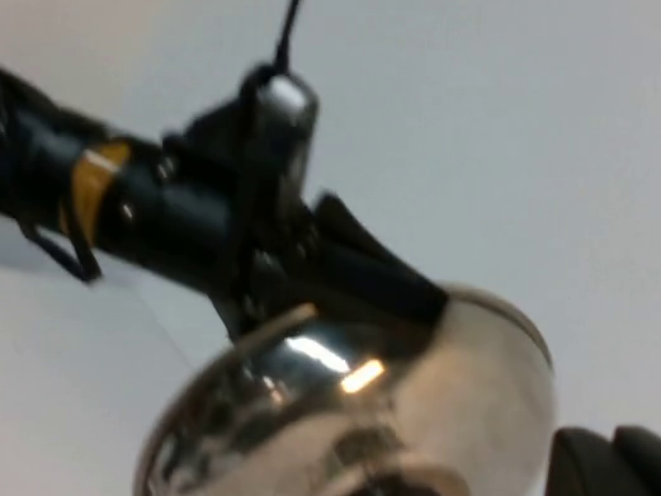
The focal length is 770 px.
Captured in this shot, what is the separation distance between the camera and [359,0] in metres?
0.91

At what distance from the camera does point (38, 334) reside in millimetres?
1015

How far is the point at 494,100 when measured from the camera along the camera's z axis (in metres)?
0.76

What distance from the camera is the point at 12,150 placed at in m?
0.30

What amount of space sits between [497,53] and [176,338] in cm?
65.9

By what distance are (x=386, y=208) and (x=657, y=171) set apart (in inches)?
11.26

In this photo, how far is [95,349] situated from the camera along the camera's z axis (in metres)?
1.04

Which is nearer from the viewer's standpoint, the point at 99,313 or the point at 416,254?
the point at 416,254

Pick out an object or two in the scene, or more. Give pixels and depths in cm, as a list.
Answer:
- lid (433, 424): 29.0 cm

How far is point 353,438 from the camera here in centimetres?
28.3

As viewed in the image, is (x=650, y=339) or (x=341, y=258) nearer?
(x=341, y=258)

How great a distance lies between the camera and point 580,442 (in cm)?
10.9

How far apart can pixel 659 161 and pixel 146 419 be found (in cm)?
62.8

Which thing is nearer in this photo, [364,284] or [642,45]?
[364,284]

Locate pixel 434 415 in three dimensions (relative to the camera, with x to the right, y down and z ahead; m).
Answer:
(0.039, 0.063, 0.289)

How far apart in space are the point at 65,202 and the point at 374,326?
129mm

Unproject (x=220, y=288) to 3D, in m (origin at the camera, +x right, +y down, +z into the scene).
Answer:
(-0.041, 0.015, 0.285)

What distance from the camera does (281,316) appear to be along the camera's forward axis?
11.37 inches
